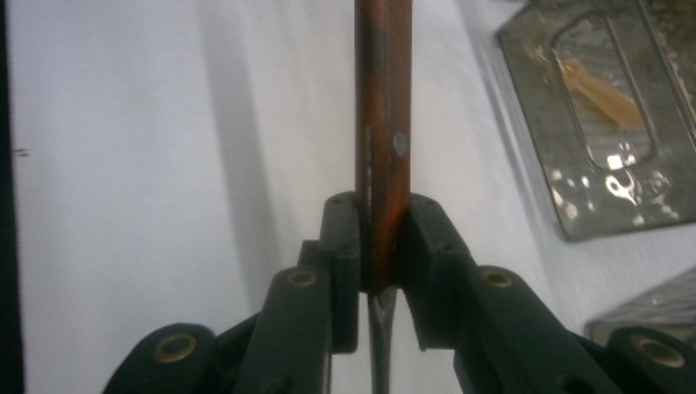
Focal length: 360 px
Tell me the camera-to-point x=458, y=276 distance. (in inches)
2.7

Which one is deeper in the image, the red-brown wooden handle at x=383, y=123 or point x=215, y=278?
point x=215, y=278

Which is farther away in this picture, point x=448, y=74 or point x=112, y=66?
point x=448, y=74

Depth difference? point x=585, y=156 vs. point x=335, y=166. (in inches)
1.4

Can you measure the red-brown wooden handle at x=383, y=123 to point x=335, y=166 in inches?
3.2

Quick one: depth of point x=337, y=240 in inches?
3.0

